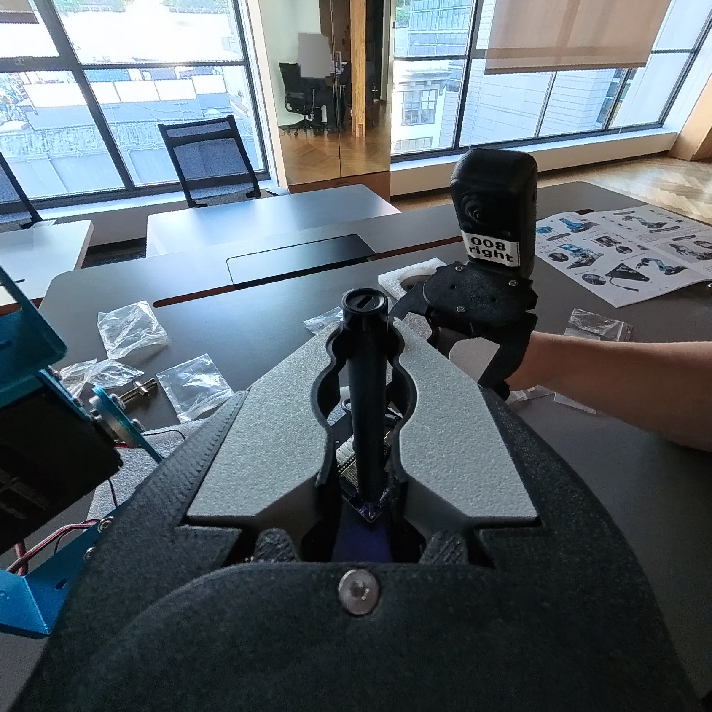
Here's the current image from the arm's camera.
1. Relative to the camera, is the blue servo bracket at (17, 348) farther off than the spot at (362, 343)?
no
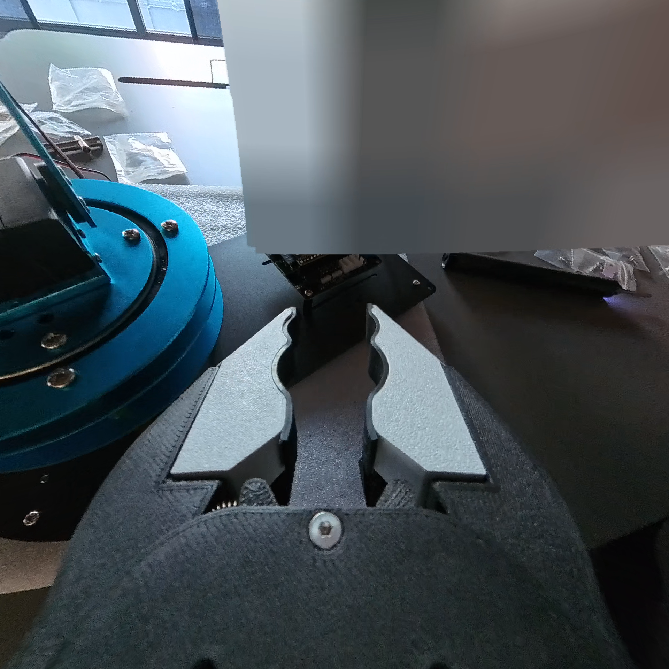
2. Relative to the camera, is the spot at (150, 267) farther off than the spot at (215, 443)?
yes
